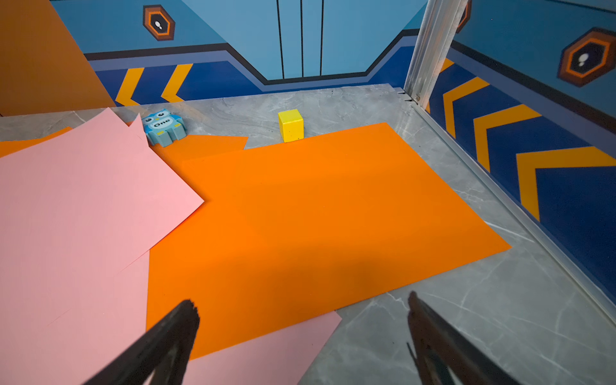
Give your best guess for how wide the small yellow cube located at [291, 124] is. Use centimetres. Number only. 3.4
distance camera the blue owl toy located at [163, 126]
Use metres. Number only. 0.315
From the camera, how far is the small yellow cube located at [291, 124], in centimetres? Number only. 29.6
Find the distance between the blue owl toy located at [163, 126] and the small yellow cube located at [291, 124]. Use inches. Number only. 7.4
